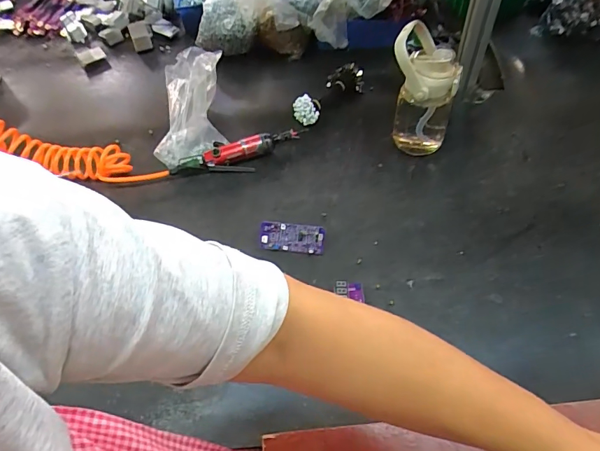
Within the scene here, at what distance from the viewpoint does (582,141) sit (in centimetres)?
80.5

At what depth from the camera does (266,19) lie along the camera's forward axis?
0.980 m

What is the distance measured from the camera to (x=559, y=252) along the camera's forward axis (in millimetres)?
672

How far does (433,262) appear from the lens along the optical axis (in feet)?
2.204

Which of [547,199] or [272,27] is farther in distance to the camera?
[272,27]

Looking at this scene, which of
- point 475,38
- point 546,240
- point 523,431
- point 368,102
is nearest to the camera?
point 523,431

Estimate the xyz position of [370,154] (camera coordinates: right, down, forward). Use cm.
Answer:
(14.7, -14.7, 84.6)

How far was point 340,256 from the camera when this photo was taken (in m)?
0.688

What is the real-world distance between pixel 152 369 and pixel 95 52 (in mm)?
1012

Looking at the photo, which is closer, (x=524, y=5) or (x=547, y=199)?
(x=547, y=199)

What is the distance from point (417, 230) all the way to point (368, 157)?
0.662 ft

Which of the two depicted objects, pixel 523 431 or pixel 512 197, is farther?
pixel 512 197

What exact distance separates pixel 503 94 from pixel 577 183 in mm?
285

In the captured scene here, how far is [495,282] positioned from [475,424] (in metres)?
0.408

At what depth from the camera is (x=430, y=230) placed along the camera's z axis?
0.712 meters

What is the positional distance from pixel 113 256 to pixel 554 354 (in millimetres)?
598

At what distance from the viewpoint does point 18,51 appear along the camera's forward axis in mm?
1100

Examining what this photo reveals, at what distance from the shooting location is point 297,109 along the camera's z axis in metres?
0.876

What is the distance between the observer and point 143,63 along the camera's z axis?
106.5cm

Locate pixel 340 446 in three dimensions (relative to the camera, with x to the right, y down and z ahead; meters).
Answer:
(0.048, 0.261, 0.483)

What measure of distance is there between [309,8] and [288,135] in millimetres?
359

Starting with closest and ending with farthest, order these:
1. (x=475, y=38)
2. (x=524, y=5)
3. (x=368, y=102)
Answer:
(x=475, y=38) < (x=368, y=102) < (x=524, y=5)

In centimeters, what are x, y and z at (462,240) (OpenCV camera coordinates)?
(27.5, 2.5, 69.4)
